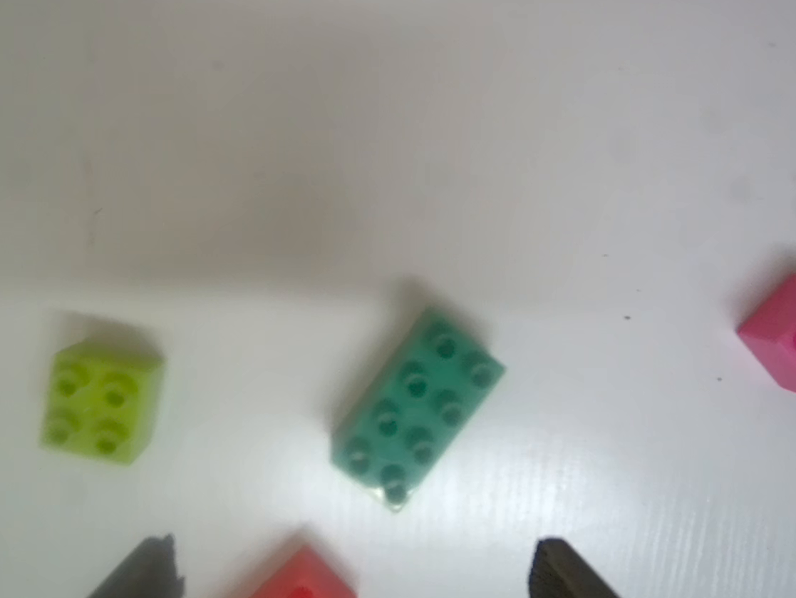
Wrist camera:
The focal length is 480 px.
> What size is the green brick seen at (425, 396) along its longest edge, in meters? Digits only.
0.061
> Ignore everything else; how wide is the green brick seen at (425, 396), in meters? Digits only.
0.033
